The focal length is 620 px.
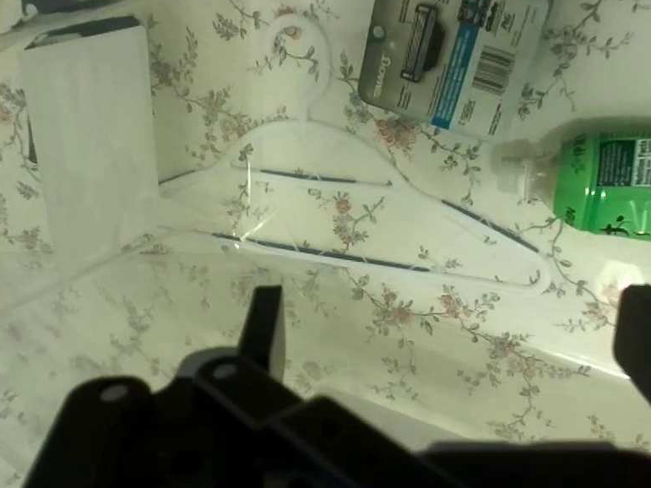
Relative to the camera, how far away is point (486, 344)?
538 millimetres

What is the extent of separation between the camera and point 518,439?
564 mm

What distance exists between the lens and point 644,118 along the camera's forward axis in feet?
1.334

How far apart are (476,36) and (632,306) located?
0.277 m

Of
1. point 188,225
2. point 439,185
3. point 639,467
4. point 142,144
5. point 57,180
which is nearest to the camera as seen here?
point 639,467

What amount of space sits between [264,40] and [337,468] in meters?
0.462

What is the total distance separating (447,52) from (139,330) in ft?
1.660

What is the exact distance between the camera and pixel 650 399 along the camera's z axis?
14.3 cm

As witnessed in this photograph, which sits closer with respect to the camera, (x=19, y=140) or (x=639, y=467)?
(x=639, y=467)

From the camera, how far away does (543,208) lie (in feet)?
1.521

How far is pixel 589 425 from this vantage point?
52.9 centimetres

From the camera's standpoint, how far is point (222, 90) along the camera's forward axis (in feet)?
1.766

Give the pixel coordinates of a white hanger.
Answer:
(343, 254)

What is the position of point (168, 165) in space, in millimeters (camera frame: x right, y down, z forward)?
(-152, -77, 604)

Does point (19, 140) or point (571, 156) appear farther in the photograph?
point (19, 140)

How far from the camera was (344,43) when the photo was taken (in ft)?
1.546

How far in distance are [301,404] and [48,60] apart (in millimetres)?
320

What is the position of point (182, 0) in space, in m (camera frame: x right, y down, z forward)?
(-0.119, -0.203, 0.515)
